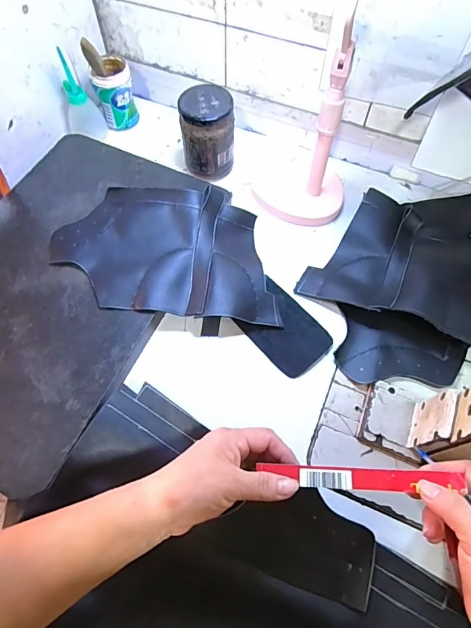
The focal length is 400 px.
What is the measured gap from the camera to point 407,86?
47.8 cm

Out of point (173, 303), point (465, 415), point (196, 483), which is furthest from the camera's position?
point (173, 303)

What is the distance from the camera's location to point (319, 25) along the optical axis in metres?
0.46

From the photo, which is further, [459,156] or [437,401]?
[459,156]

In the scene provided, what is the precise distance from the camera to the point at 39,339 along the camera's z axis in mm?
416

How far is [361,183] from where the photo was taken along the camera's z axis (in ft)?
1.78

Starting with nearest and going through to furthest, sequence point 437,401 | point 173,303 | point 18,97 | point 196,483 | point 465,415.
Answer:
point 196,483
point 465,415
point 437,401
point 173,303
point 18,97

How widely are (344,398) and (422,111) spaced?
1.189ft

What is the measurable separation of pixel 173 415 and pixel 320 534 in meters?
0.17

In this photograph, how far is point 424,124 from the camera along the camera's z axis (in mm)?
501

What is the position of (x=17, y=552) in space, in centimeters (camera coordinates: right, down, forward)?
(-14.4, 15.7, 26.5)

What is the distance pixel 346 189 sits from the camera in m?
0.54

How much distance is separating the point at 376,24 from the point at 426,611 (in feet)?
1.86

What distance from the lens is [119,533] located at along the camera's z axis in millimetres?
281

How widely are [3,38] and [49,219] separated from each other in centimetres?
19.3

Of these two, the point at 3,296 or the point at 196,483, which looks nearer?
the point at 196,483

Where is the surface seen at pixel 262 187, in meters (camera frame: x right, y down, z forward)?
(0.037, -0.170, 0.542)

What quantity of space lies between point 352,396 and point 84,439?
268 mm

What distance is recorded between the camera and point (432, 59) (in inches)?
17.45

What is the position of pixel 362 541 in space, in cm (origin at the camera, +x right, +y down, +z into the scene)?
(10.8, 19.3, 34.2)

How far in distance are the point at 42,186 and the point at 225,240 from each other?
0.25 meters

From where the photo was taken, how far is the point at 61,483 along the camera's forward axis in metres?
0.36
